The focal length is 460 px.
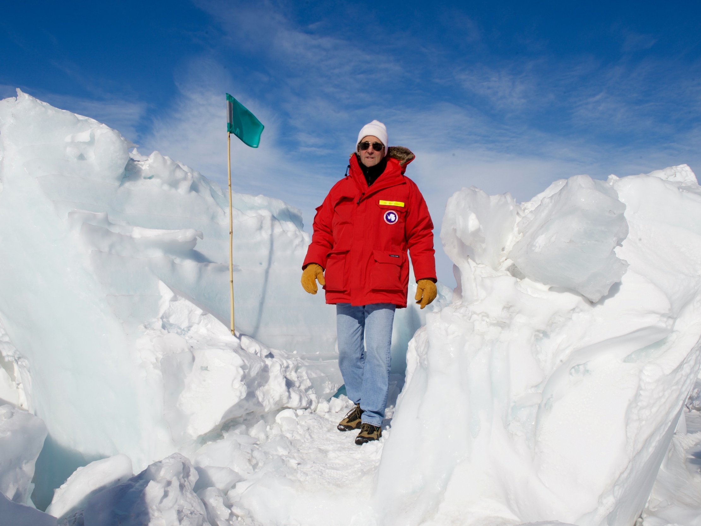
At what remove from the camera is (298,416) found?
2923 millimetres

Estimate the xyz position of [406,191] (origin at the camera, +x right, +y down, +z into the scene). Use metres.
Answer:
(0.33, -0.43, 2.72)

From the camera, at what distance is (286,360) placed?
3285mm

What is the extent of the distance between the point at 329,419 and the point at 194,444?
862 millimetres

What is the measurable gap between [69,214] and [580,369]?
10.1 feet

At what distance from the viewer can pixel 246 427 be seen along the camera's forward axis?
9.00 feet

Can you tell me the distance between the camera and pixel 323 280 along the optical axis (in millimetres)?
2865

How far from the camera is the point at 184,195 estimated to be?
13.1 feet

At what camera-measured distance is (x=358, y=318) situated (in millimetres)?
2841

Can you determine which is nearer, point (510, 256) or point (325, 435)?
point (510, 256)

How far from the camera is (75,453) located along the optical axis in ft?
9.56

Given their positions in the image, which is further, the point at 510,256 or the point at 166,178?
the point at 166,178

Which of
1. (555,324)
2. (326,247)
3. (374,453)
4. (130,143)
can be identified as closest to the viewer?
(555,324)

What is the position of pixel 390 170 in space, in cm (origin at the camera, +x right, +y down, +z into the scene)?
(24, -55, 272)

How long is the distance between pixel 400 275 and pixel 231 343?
122 cm

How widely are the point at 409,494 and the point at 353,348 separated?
107cm

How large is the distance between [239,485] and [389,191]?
1.72 metres

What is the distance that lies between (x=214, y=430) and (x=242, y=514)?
0.74 meters

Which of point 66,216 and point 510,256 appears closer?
point 510,256

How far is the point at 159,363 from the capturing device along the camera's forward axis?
2.61m

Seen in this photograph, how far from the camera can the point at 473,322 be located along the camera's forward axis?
6.96ft

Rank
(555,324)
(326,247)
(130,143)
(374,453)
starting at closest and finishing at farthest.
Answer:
(555,324) < (374,453) < (326,247) < (130,143)

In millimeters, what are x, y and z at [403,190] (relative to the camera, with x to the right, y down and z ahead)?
(316, -429, 2715)
